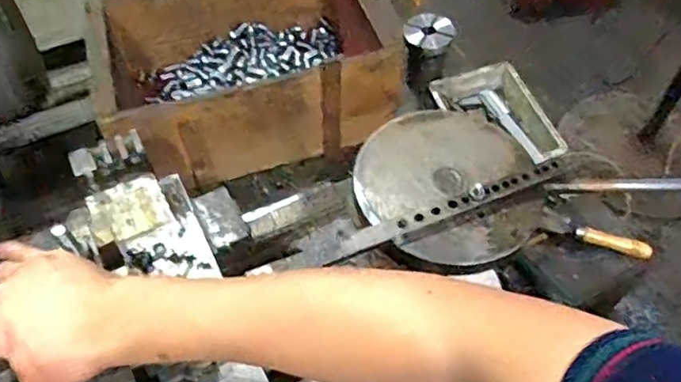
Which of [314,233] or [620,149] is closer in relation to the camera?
[314,233]

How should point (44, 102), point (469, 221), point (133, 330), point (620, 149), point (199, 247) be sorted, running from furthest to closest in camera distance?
point (620, 149), point (44, 102), point (469, 221), point (199, 247), point (133, 330)

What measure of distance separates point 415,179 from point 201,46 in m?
0.44

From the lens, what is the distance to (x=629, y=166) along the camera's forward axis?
1.81 meters

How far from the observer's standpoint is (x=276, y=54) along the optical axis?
2.776ft

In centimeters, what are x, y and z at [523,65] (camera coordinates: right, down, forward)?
(66.7, -45.8, 211.4)

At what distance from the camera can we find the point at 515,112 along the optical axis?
32.60 inches

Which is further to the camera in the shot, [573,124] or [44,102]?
[573,124]

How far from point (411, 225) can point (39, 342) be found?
0.32 metres

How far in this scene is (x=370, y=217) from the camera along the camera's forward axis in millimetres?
572

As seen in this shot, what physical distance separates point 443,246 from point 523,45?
5.743 feet

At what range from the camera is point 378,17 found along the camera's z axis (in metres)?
1.01

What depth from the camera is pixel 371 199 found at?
0.58m

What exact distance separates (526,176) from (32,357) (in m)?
0.45

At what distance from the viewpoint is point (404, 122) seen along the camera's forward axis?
64.6cm

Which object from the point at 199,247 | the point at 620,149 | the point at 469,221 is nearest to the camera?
the point at 199,247

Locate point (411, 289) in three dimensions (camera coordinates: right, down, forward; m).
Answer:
(0.037, 0.052, 0.311)

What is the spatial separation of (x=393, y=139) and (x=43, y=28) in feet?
2.64

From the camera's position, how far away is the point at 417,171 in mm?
604

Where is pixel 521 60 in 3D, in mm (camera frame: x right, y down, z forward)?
(658, -475, 2111)

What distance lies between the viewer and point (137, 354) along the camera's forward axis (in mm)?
346

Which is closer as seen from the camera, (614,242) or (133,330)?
(133,330)

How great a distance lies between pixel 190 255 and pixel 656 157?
1.61 m
